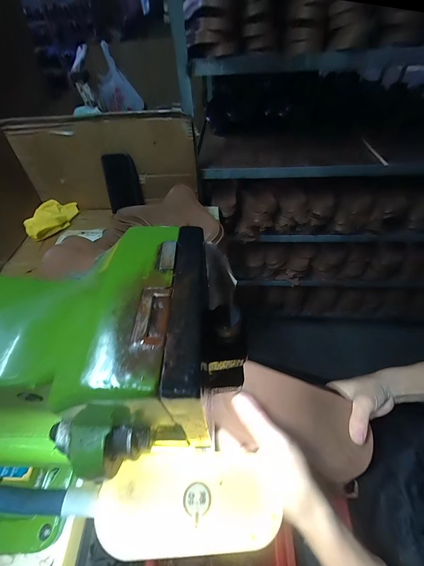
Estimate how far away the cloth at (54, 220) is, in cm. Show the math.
Edges: (25, 231), (77, 203)
Actual size ≈ 16.6 cm
Size in the image = √((77 − 25)² + (231 − 203)²) = 59 px
Focal length ≈ 250 px
Depth = focal length × actual size ÷ size in the image = 250 × 16.6 ÷ 59 = 70.3 cm
